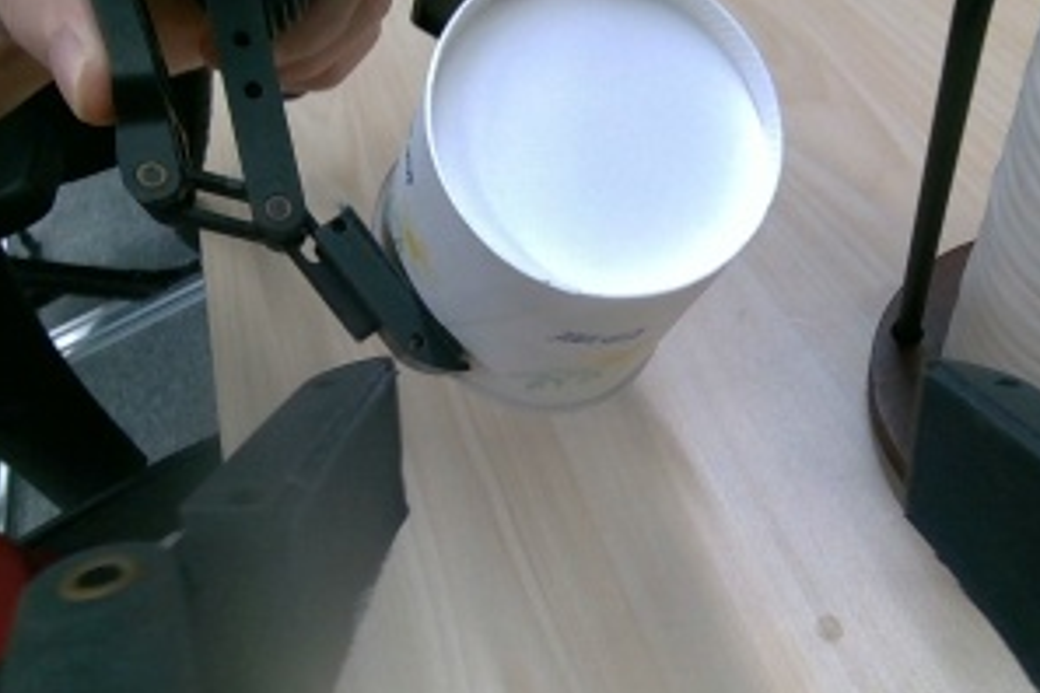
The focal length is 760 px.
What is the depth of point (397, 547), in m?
0.23
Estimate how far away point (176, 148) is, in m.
0.14
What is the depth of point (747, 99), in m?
0.12
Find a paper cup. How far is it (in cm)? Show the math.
Pixel: (583, 176)
Endpoints: (435, 60), (704, 285)
Apparent span = √((704 − 435)² + (285 − 60)²) = 351 px
True span ≈ 4.9 cm
Distance = focal length × true span / apparent span = 760 × 4.9 / 351 = 10.6 cm
